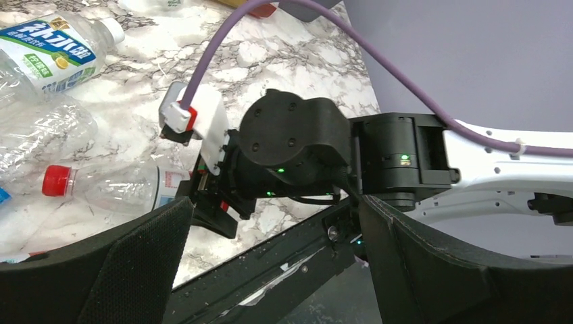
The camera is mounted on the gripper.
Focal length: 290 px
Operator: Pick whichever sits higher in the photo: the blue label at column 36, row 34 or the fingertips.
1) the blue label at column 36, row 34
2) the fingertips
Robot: 1) the blue label at column 36, row 34
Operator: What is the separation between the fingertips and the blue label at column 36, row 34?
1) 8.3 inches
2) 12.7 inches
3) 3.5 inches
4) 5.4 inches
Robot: 2) 12.7 inches
